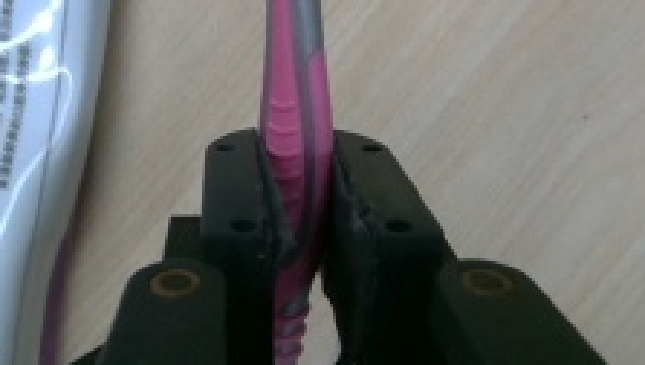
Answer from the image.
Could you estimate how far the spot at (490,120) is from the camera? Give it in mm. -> Around 161 millimeters.
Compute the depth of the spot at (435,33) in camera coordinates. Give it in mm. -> About 156 millimeters from the camera.
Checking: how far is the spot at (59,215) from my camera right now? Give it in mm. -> Estimated at 124 millimeters.
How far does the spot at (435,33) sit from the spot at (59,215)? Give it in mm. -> Around 97 millimeters.
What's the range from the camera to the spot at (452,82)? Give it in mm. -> It's 158 millimeters away.
